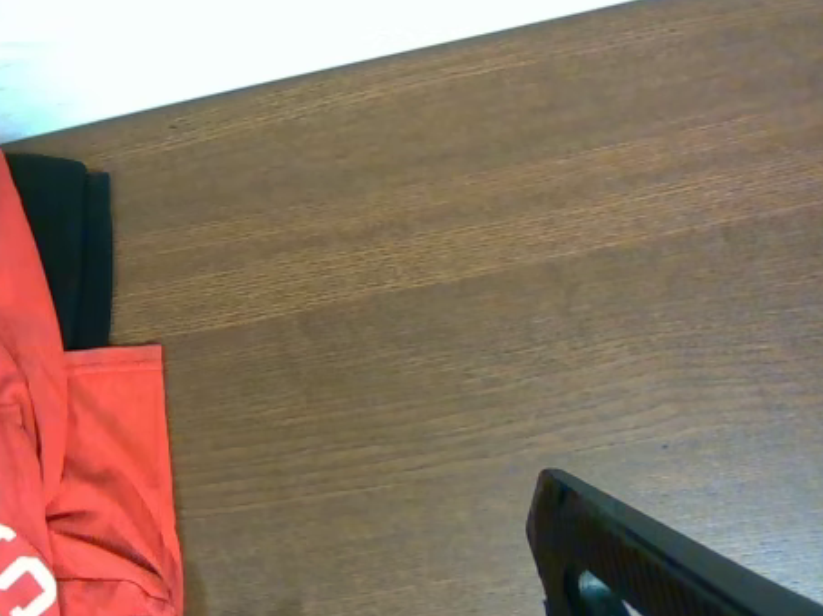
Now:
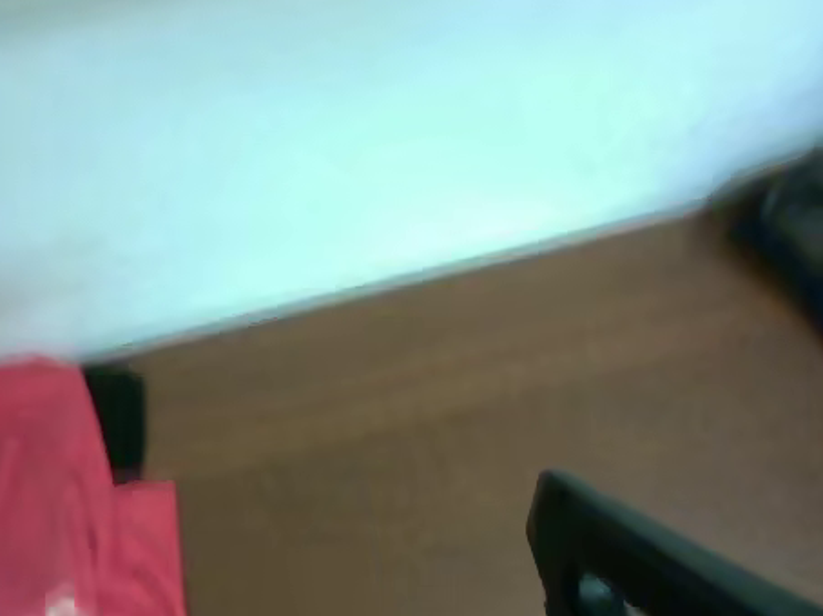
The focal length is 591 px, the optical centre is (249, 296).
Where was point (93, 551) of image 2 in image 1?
[38, 448]
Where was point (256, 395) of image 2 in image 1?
[290, 214]
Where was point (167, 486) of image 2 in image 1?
[149, 355]
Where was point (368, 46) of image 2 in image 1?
out of view
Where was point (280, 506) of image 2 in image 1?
[321, 390]
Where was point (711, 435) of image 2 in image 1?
out of view
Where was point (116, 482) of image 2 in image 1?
[72, 342]
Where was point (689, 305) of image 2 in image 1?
out of view
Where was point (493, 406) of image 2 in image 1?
[675, 254]
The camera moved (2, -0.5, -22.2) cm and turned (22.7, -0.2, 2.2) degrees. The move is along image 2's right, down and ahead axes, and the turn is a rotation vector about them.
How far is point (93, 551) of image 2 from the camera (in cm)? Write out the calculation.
In image 1: (38, 448)
Lens distortion: small
Corrected for the turn = (38, 448) rotated by (-22.7, 0.2, -2.2) degrees = (7, 754)
Shift in y = 754 − 551 = 203 px
Pixels from centre = 754 − 296 = 458 px
Depth = (focal length × move down − pixels from centre × move ahead) ÷ shift = (591 × (-0.5) − 458 × (-22.2)) ÷ 203 = (-295.5 − (-10167.6)) ÷ 203 = 9872.1 ÷ 203 = 48.6 cm
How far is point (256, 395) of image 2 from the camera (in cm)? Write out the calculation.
In image 1: (290, 214)
Lens distortion: small
Corrected for the turn = (290, 214) rotated by (-22.7, 0.2, -2.2) degrees = (294, 450)
Shift in y = 450 − 395 = 55 px
Pixels from centre = 450 − 296 = 154 px
Depth = (focal length × move down − pixels from centre × move ahead) ÷ shift = (591 × (-0.5) − 154 × (-22.2)) ÷ 55 = (-295.5 − (-3418.8)) ÷ 55 = 3123.3 ÷ 55 = 56.8 cm
